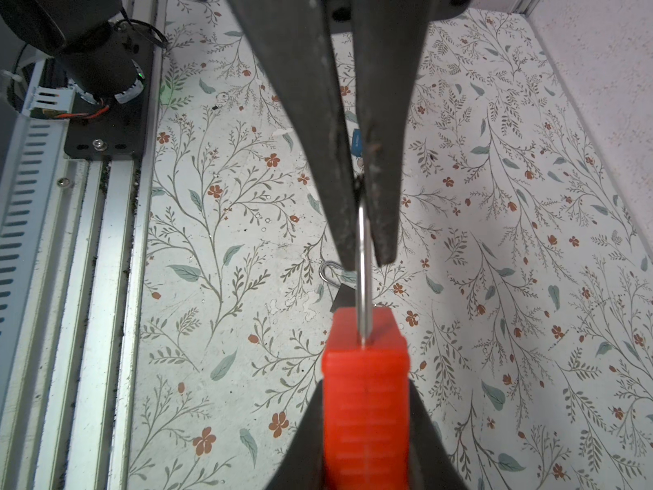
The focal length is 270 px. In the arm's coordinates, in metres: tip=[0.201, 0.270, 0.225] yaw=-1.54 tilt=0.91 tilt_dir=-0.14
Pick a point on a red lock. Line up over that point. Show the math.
Red lock: at (366, 381)
Going straight down, the gripper lands at: (364, 393)
Offset right in the picture ≈ -0.007 m
Offset up in the picture ≈ 0.005 m
Picture right, in the arm's axes = (cos(yaw), sin(yaw)) = (cos(-1.54), sin(-1.54)) = (0.031, -1.000)
Picture up, in the arm's axes = (-sin(yaw), cos(yaw)) = (1.000, 0.031)
Move = offset right * picture right + offset up * picture up = -0.007 * (0.031, -1.000) + 0.005 * (1.000, 0.031) = (0.005, 0.007) m
New position = tip + move = (0.201, 0.270) + (0.005, 0.007) = (0.206, 0.277) m
Distance to move = sqrt(0.005^2 + 0.007^2) = 0.009 m
Already lined up (within 0.02 m)? 0.009 < 0.02, so yes
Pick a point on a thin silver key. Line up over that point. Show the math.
Thin silver key: at (363, 275)
Going straight down, the gripper lands at: (364, 393)
Offset right in the picture ≈ -0.008 m
Offset up in the picture ≈ 0.028 m
Picture right, in the arm's axes = (cos(yaw), sin(yaw)) = (cos(-1.54), sin(-1.54)) = (0.031, -1.000)
Picture up, in the arm's axes = (-sin(yaw), cos(yaw)) = (1.000, 0.031)
Move = offset right * picture right + offset up * picture up = -0.008 * (0.031, -1.000) + 0.028 * (1.000, 0.031) = (0.028, 0.009) m
New position = tip + move = (0.201, 0.270) + (0.028, 0.009) = (0.229, 0.279) m
Distance to move = sqrt(0.028^2 + 0.009^2) = 0.029 m
Already lined up (within 0.02 m)? 0.029 >= 0.02, so no
